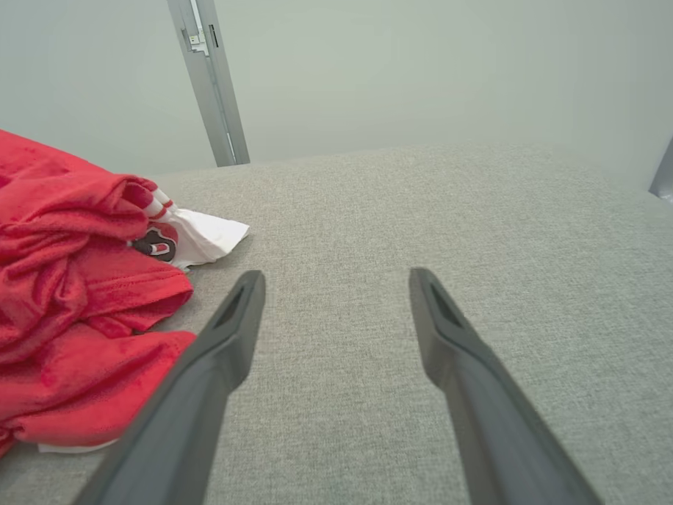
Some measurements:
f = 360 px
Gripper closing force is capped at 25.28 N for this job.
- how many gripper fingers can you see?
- Two gripper fingers are visible.
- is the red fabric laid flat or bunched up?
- It's bunched up in a crumpled heap.
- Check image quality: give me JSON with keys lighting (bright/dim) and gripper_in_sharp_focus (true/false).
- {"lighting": "bright", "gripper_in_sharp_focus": false}
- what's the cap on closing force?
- The closing force is capped at 25.28 N.
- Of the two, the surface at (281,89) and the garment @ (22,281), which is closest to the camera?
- the garment @ (22,281)
